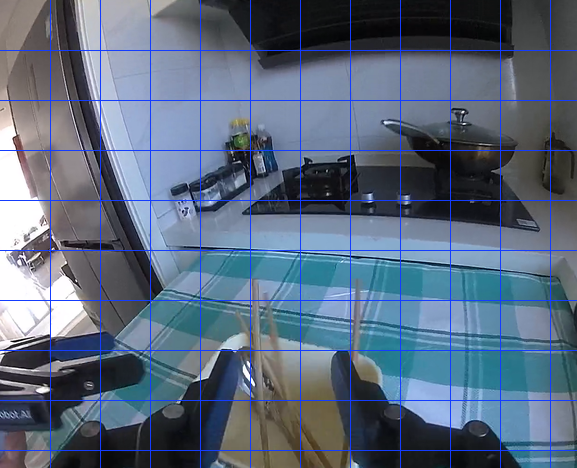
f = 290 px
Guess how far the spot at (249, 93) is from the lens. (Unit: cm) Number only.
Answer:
111
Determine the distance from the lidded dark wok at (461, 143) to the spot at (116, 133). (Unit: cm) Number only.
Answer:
86
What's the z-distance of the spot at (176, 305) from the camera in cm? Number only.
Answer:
57
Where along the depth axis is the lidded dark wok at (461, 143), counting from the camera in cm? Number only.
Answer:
54
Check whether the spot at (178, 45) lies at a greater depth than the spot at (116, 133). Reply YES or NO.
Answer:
YES
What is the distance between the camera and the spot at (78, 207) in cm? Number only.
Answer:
91
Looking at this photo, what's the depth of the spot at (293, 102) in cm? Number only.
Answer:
106
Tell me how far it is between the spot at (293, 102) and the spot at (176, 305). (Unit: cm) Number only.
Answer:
88
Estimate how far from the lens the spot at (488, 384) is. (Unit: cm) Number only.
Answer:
27
